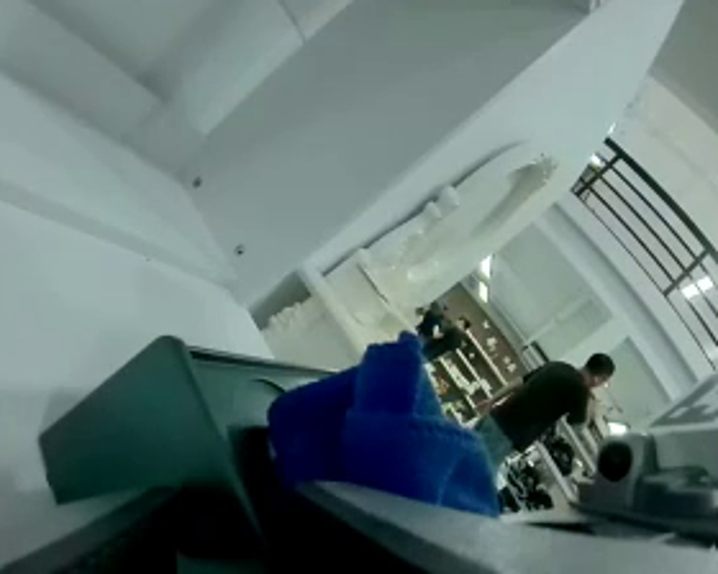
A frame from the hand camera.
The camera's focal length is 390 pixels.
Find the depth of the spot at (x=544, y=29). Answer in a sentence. The scene depth at the spot at (x=544, y=29) is 38.6 centimetres.
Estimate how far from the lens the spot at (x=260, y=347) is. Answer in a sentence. The photo places the spot at (x=260, y=347) at a depth of 38.9 centimetres.
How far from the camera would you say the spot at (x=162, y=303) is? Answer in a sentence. From where the picture was taken, the spot at (x=162, y=303) is about 27.1 centimetres away.
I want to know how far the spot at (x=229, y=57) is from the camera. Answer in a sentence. The spot at (x=229, y=57) lies at roughly 42.9 centimetres from the camera.
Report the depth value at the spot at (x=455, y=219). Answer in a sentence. The photo places the spot at (x=455, y=219) at a depth of 121.8 centimetres.
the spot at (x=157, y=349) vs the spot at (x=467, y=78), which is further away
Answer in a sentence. Of the spot at (x=157, y=349) and the spot at (x=467, y=78), the camera is farther from the spot at (x=467, y=78).
